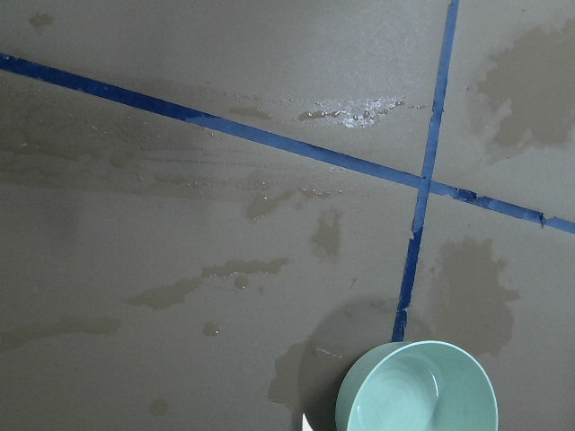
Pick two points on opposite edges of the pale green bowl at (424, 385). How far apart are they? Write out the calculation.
True size ≈ 10.7 cm
Edges: (340, 386), (491, 386)
Size in the image = 491 - 340 = 151 px
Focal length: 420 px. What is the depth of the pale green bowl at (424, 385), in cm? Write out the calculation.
Distance = focal length * true size / size in the image = 420 * 10.7 / 151 = 29.8 cm
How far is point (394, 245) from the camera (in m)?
0.33
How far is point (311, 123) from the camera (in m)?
0.31
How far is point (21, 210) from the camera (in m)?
0.26
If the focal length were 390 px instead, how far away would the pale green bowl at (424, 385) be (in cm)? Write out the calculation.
Distance = focal length * true size / size in the image = 390 * 10.7 / 151 = 27.6 cm
